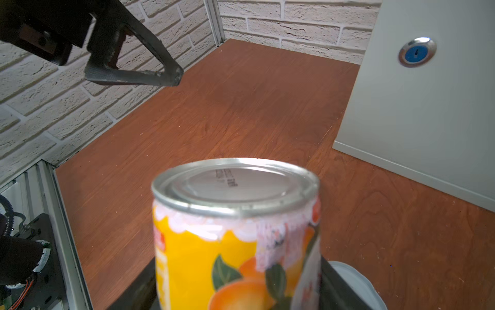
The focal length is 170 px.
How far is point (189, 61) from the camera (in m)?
0.71
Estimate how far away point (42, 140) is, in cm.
48.7
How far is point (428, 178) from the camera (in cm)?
24.9
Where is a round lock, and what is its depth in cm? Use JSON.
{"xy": [418, 51], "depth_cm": 16.7}
